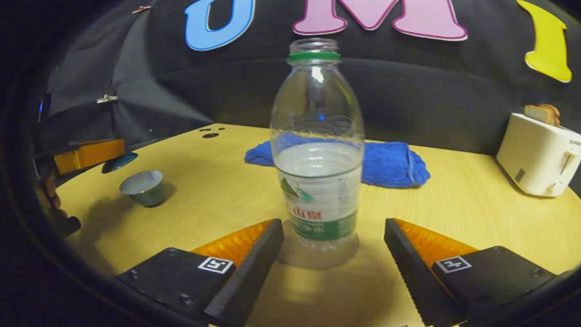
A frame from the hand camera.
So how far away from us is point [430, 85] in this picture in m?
Approx. 0.325 metres
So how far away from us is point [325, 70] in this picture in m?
Approx. 0.110 metres
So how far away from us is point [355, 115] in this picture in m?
Approx. 0.120 metres
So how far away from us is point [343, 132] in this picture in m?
Approx. 0.118 metres
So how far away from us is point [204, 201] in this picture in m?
Approx. 0.299 metres
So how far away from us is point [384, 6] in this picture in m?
Approx. 0.262 metres
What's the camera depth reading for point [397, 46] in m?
Approx. 0.307 metres
